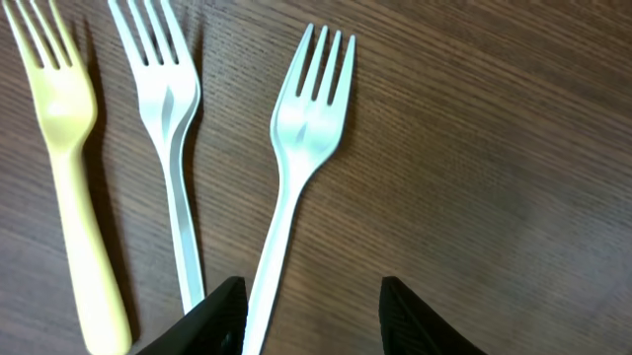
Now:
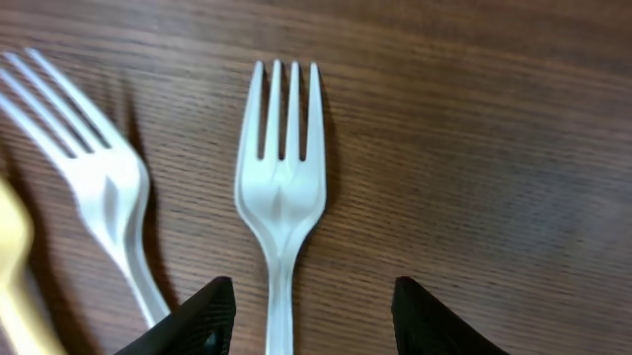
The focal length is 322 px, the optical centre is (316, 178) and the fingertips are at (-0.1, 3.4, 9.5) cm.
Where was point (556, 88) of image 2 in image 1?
[535, 98]
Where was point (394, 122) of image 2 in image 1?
[405, 97]
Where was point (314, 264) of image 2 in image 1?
[314, 199]
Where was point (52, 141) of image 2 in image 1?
[136, 48]
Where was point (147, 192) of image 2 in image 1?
[196, 109]
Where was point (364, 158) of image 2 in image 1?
[375, 120]
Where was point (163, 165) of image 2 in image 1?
[214, 88]
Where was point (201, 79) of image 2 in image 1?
[262, 27]
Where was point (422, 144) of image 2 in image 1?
[422, 119]
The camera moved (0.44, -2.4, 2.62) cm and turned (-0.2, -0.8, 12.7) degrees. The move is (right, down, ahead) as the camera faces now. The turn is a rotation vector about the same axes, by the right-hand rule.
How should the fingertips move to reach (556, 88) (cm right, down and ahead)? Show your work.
Same point in image 1: (535, 98)
Lens distortion: small
With the camera's turn undone = (535, 98) rotated by (0.2, 0.8, -12.7) degrees = (518, 49)
Disparity in y = 49 - 88 = -39 px
Pixels from centre = 49 - 178 = -129 px
Depth = (focal length * move down - pixels from centre * move ahead) / disparity = (322 * (-2.4) - (-129) * 2.62) / (-39) = (-772.8 - (-337.98)) / (-39) = -434.82 / (-39) = 11.1 cm
Right of the camera ≈ 8.4 cm
Down from the camera ≈ -3.2 cm
From the fingertips = (right, down, depth) - fingertips = (8.4, -3.2, 11.1) - (-0.1, 3.4, 9.5) = (8.5, -6.6, 1.6) cm
Is that point where the fingertips would close? no
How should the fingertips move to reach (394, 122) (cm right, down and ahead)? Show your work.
Same point in image 1: (405, 97)
Lens distortion: small
With the camera's turn undone = (405, 97) rotated by (0.2, 0.8, -12.7) degrees = (390, 77)
Disparity in y = 77 - 122 = -45 px
Pixels from centre = 77 - 178 = -101 px
Depth = (focal length * move down - pixels from centre * move ahead) / disparity = (322 * (-2.4) - (-101) * 2.62) / (-45) = (-772.8 - (-264.62)) / (-45) = -508.18 / (-45) = 11.3 cm
Right of the camera = (x - centre x) * depth / focal length = (394 - 316) * 11.3 / 322 = 2.7 cm
Down from the camera = (y - centre y) * depth / focal length = (122 - 178) * 11.3 / 322 = -2.0 cm
From the fingertips = (right, down, depth) - fingertips = (2.7, -2.0, 11.3) - (-0.1, 3.4, 9.5) = (2.8, -5.4, 1.8) cm
Is that point where the fingertips would close? no
